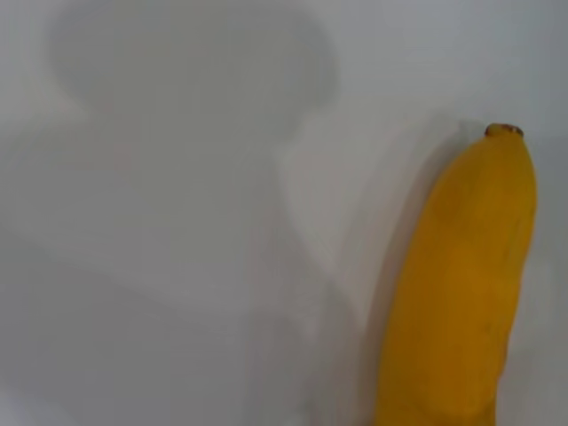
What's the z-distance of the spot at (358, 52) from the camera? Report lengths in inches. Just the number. 8.5
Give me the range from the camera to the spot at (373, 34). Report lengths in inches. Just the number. 8.7
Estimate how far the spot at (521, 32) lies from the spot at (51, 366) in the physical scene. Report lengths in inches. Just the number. 9.5
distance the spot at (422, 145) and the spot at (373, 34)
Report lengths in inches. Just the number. 2.0
